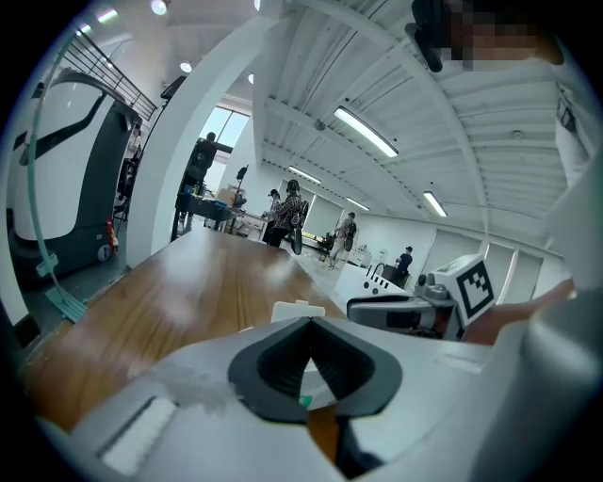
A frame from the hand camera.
<question>Please report the distance between the lens and the surface at (201, 256).</question>
<answer>43.6 cm</answer>
<question>Let me know the depth of the surface at (282, 155).</question>
<answer>375.7 cm</answer>
<question>distance from camera to the surface at (382, 239)?</question>
<answer>470.1 cm</answer>
<question>Compute the depth of the surface at (200, 337) in camera coordinates.</question>
<answer>17.7 cm</answer>
<question>Which sits in front relative to the camera, the surface at (194, 303) or the surface at (309, 281)?</question>
<answer>the surface at (194, 303)</answer>
<question>Check whether the distance from the camera to the surface at (399, 212) exceeds 200 cm. Return a boolean.</question>
<answer>true</answer>
